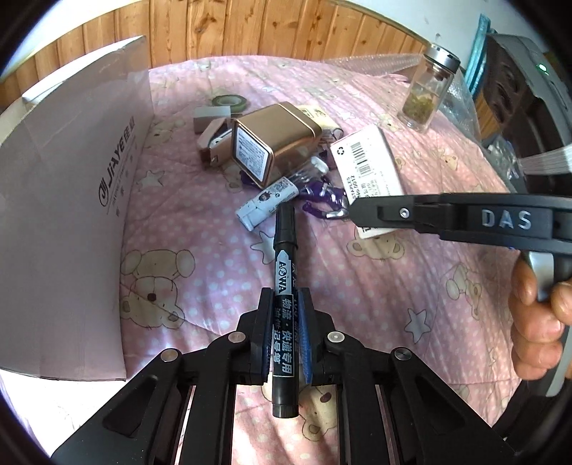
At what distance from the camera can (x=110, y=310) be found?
0.303ft

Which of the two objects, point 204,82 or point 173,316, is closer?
point 173,316

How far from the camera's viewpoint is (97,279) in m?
0.084

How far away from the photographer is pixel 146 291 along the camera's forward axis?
123 mm

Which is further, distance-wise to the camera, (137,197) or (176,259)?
(137,197)

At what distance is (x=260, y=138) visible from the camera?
138mm

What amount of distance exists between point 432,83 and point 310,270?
0.413 m

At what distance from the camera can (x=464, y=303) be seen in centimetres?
15.5

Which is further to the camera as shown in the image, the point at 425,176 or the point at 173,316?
the point at 425,176

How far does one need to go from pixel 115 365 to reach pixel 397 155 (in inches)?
13.94

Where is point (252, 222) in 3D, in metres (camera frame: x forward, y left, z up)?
(0.157, 0.021, 0.011)

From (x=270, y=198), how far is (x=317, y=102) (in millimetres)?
246

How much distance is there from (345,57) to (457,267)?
2.107ft

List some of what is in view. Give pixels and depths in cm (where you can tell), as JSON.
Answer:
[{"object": "black marker", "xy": [284, 265], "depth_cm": 12.9}, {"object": "glass jar", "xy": [429, 93]}, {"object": "tall cardboard box", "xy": [72, 200]}]

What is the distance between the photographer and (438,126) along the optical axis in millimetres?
401

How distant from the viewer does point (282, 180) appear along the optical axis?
16.8cm

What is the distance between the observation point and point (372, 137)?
0.407 ft

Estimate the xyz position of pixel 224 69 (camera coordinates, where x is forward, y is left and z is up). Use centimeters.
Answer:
(35.1, 12.2, 34.9)
